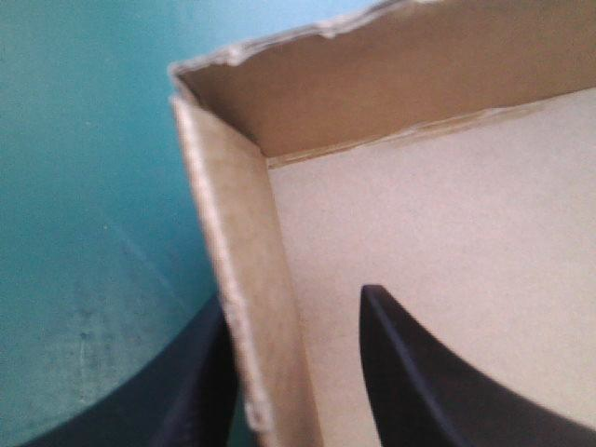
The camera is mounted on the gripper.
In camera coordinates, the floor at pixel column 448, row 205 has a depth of 6.8 inches.
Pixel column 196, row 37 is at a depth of 7.1 inches.
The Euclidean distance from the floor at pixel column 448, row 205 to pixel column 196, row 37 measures 4.6 inches.
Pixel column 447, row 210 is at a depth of 6.8 inches.
